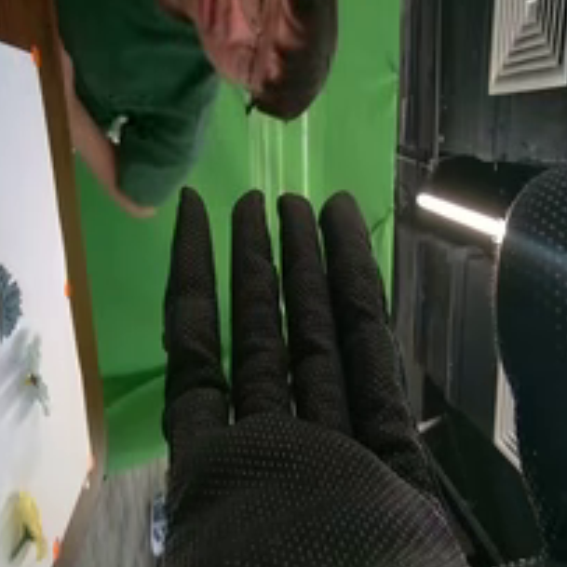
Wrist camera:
**Is pixel (358, 51) farther from the camera than the sheet at pixel (23, 185)?
Options: Yes | No**
Yes

**In the actual world, the sheet at pixel (23, 185) is how far from pixel (565, 90)?
Options: 6.2ft | 3.5ft | 2.0ft | 10.9ft**
6.2ft

**What distance separates pixel (62, 166) from the camera?
Options: 2.5ft | 1.2ft | 0.9ft | 1.8ft**
1.2ft

**Is pixel (118, 420) in front of pixel (420, 157), as seen from the camera?
Options: No | Yes**
Yes

**Do you think pixel (565, 90) or pixel (9, 71) is closer to the camera?
Options: pixel (9, 71) | pixel (565, 90)**
pixel (9, 71)

**Is pixel (473, 62) nearer than 2ft to the camera or not?
Options: No | Yes**
No

**What is the Euclidean distance between pixel (420, 157) and pixel (118, 420)?
Options: 4.1ft | 1.7ft | 6.4ft | 2.6ft**
6.4ft

